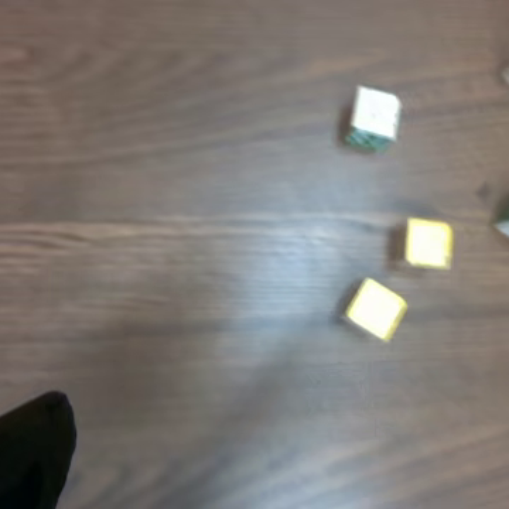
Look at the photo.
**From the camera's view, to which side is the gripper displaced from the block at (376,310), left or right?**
Left.

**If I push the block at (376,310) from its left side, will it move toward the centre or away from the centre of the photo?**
Away from the centre.

